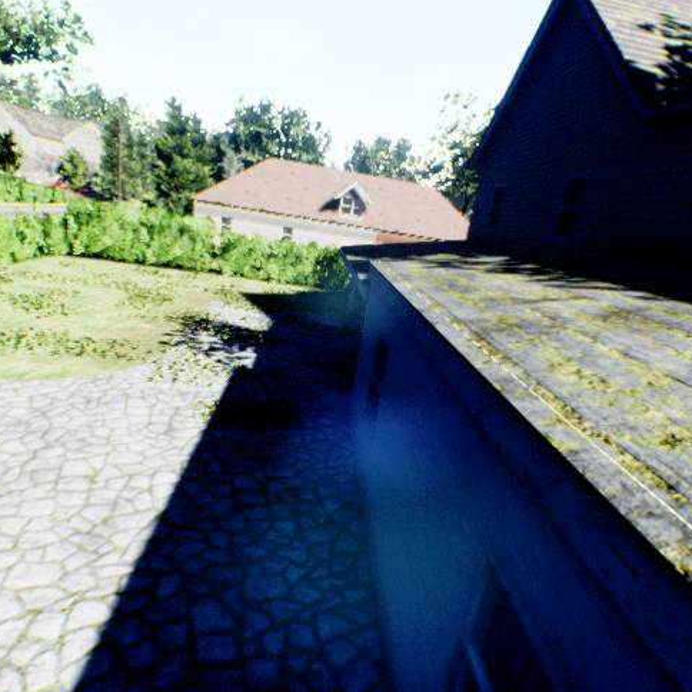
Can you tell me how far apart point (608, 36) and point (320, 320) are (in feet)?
40.4

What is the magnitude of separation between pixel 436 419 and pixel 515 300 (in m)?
1.65

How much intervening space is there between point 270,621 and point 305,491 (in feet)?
8.09

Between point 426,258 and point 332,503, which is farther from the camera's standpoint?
point 426,258

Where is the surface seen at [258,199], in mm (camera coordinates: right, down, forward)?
(-7229, -12084, 38600)

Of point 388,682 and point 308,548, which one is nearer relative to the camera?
point 388,682

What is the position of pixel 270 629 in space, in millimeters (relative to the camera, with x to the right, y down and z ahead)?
(-785, 2996, 4738)

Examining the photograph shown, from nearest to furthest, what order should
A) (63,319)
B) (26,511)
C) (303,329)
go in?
(26,511) → (63,319) → (303,329)

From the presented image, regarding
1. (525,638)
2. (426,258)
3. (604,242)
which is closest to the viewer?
(525,638)

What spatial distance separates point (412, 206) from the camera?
41327 millimetres

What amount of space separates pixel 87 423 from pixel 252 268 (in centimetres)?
1775

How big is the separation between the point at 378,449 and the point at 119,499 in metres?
3.68

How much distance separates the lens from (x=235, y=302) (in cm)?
1955

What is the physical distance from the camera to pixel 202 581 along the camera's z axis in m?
5.23

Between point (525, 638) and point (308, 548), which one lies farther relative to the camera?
point (308, 548)

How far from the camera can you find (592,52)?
1149 cm

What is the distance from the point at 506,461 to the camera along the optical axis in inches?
103

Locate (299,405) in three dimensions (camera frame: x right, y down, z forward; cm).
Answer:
(-104, 136, 1037)

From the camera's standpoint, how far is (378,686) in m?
4.29

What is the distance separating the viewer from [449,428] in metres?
3.63

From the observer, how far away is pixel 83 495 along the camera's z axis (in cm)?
638

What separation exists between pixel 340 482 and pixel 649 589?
6438mm

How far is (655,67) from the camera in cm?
936
